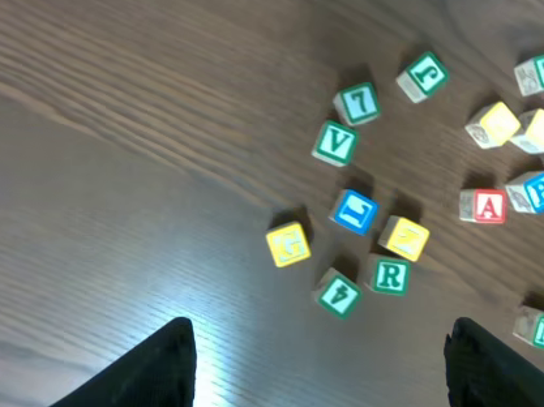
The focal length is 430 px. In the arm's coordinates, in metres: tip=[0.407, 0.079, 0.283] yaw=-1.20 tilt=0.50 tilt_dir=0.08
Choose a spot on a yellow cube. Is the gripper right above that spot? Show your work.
Yellow cube: pixel (286, 236)
Where the gripper would land: (267, 239)
Offset right in the picture ~ 0.016 m
Offset up in the picture ~ 0.002 m
Picture right, in the arm's axes = (cos(yaw), sin(yaw)) = (cos(-1.20), sin(-1.20)) = (0.362, -0.932)
Picture up, in the arm's axes = (-sin(yaw), cos(yaw)) = (0.932, 0.362)
Move = offset right * picture right + offset up * picture up = 0.016 * (0.362, -0.932) + 0.002 * (0.932, 0.362) = (0.008, -0.014) m
Goal = tip + move = (0.407, 0.079) + (0.008, -0.014) = (0.415, 0.065) m
Distance to move = sqrt(0.008**2 + (-0.014)**2) = 0.016 m
Lined up (within 0.02 m)? 0.016 < 0.02, so yes
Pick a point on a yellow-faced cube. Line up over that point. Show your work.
Yellow-faced cube: pixel (536, 138)
Where the gripper would land: (267, 239)
Offset right in the picture ~ 0.244 m
Offset up in the picture ~ 0.091 m
Picture right, in the arm's axes = (cos(yaw), sin(yaw)) = (cos(-1.20), sin(-1.20)) = (0.362, -0.932)
Picture up, in the arm's axes = (-sin(yaw), cos(yaw)) = (0.932, 0.362)
Move = offset right * picture right + offset up * picture up = 0.244 * (0.362, -0.932) + 0.091 * (0.932, 0.362) = (0.173, -0.194) m
Goal = tip + move = (0.407, 0.079) + (0.173, -0.194) = (0.580, -0.115) m
Distance to move = sqrt(0.173**2 + (-0.194)**2) = 0.260 m
Lined up to begin with (within 0.02 m)? 0.260 >= 0.02, so no
